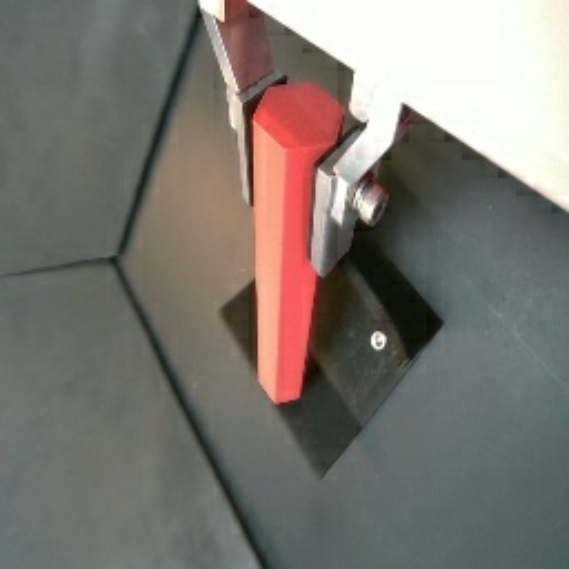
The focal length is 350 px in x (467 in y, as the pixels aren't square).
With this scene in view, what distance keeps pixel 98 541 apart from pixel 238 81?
33.8cm

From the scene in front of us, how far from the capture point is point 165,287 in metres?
0.372

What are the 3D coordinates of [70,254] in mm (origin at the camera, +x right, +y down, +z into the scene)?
(-250, -27, 413)

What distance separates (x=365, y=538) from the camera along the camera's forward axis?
253 millimetres

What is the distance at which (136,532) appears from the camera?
31.8cm

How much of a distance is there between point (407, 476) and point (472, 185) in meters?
0.146

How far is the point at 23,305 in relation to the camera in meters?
0.409

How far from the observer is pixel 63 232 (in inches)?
15.78

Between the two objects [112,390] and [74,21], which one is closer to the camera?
[74,21]

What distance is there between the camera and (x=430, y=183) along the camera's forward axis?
211 millimetres

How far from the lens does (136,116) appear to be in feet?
1.136

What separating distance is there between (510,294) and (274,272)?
5.36 inches

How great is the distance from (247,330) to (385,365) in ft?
0.338

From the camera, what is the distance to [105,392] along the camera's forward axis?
1.202 ft

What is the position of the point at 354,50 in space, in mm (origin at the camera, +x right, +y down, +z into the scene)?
(16, -37, 73)

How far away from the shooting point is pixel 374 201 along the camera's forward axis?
104mm

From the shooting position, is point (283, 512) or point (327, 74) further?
point (283, 512)

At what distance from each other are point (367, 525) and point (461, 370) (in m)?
0.112

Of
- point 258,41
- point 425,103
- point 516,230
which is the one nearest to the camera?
point 425,103

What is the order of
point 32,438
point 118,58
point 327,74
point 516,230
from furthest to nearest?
point 32,438 > point 118,58 > point 327,74 > point 516,230

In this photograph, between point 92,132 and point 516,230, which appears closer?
point 516,230

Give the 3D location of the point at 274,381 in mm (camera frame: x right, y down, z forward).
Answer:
(-2, 44, 211)

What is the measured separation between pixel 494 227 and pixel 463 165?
3.2 cm
